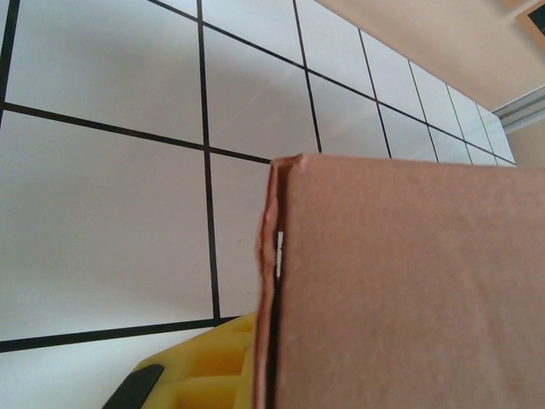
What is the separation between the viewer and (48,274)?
0.137 m

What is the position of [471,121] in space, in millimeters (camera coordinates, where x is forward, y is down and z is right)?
(513, -130, 308)

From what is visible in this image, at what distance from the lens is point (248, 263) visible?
0.195 metres

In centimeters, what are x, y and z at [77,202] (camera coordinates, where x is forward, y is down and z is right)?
(15.2, -0.2, -8.8)

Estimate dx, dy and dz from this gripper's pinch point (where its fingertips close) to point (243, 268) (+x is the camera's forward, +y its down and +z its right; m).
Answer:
(0.098, 0.001, -0.017)

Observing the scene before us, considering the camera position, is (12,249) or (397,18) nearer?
(12,249)

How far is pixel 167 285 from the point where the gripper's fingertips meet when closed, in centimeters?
8.8

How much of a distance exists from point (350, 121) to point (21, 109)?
0.809ft

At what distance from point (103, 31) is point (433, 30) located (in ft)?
1.355

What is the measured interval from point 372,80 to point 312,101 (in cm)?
11.8

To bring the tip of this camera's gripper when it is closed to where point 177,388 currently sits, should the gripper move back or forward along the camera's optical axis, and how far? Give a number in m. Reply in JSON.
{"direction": "back", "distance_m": 0.037}

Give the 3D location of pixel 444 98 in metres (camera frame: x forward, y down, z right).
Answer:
(0.476, -0.154, 0.248)

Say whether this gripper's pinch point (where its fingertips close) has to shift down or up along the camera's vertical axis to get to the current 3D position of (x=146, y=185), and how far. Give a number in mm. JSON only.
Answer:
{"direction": "up", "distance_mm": 45}

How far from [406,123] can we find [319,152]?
0.166 m

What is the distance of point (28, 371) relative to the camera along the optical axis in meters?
0.124

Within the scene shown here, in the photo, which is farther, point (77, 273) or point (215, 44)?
point (215, 44)

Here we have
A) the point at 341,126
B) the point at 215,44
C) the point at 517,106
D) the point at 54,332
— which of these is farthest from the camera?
the point at 517,106

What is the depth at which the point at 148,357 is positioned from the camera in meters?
0.149

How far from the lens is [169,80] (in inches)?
8.03

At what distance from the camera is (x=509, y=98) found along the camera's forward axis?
0.609m

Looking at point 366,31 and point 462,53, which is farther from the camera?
point 462,53

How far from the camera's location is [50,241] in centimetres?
14.1

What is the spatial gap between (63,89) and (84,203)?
0.060 metres

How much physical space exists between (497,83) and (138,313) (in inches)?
25.59

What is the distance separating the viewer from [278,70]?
271 millimetres

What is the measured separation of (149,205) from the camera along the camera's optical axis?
0.564 feet

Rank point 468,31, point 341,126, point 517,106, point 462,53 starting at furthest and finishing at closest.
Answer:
point 517,106 > point 462,53 > point 468,31 > point 341,126
